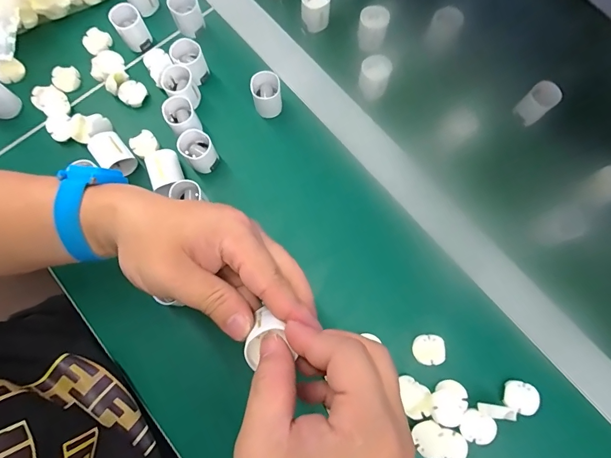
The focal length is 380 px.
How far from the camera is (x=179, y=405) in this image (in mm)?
325

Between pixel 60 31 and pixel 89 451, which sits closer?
pixel 89 451

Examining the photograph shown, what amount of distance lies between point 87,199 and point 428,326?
29.3 centimetres

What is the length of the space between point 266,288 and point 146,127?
26.1 centimetres

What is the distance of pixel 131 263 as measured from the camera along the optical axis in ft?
0.739

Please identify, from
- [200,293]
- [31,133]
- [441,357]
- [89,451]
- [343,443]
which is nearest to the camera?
[343,443]

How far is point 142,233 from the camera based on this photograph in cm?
22.6

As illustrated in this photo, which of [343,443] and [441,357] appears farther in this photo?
[441,357]

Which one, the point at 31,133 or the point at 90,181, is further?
the point at 31,133

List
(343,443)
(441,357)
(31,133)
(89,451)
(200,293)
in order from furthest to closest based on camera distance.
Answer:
(31,133), (441,357), (89,451), (200,293), (343,443)

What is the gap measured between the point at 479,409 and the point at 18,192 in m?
0.384

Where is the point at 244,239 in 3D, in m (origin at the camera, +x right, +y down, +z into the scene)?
(-0.035, 0.006, 0.221)

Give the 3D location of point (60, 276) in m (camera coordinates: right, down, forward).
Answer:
(-0.220, 0.043, 0.345)

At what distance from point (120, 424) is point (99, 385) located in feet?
0.113

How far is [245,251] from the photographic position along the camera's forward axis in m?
0.219

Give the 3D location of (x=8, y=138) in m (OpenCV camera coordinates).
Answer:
(-0.308, -0.094, 0.397)

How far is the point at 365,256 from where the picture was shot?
35.9 centimetres

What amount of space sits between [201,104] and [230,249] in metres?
0.244

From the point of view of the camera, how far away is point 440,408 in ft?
1.040

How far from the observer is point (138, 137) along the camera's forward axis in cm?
38.6

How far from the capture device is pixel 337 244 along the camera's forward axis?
36.2 cm

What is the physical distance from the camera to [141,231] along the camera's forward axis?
0.744ft

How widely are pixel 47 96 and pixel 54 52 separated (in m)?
0.055
